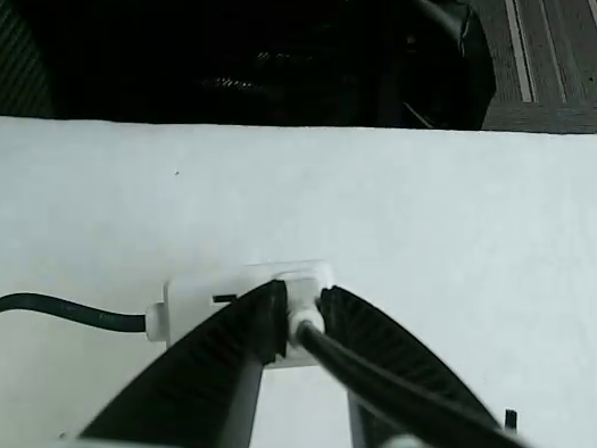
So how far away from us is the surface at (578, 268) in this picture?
approximately 261 mm
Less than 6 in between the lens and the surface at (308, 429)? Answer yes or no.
no
